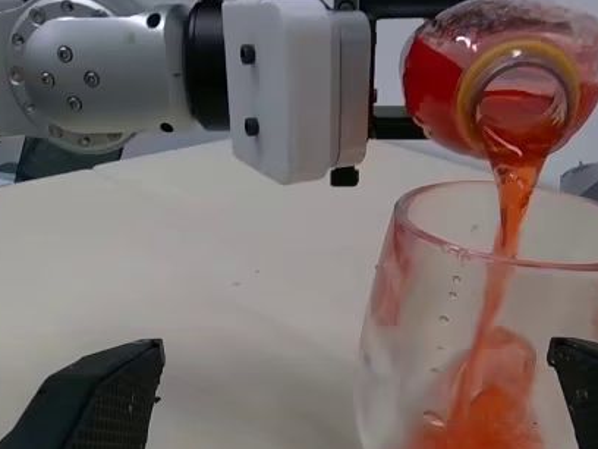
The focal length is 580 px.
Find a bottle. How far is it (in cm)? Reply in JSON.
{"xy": [503, 78], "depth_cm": 14.6}
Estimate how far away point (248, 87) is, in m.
0.195
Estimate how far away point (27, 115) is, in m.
0.230
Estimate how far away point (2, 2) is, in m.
0.218
